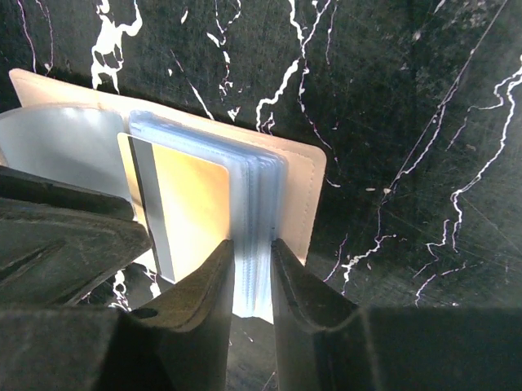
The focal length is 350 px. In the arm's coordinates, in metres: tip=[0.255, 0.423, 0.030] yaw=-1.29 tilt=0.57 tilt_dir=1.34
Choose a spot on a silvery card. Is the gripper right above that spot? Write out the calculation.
Silvery card: at (56, 147)
Spot straight below the gripper: (251, 244)
Offset right in the image: about -0.086 m
Offset up in the image: about 0.032 m
Image right, in the arm's axes = (cos(yaw), sin(yaw)) = (cos(-1.29), sin(-1.29)) = (0.277, -0.961)
Image up, in the arm's axes = (-sin(yaw), cos(yaw)) = (0.961, 0.277)
Move = offset right * image right + offset up * image up = -0.086 * (0.277, -0.961) + 0.032 * (0.961, 0.277) = (0.007, 0.092) m
New position = tip + move = (0.255, 0.423) + (0.007, 0.092) = (0.262, 0.515) m
Length of the move = sqrt(0.007^2 + 0.092^2) = 0.092 m
Lined up (within 0.02 m)? 0.092 >= 0.02, so no
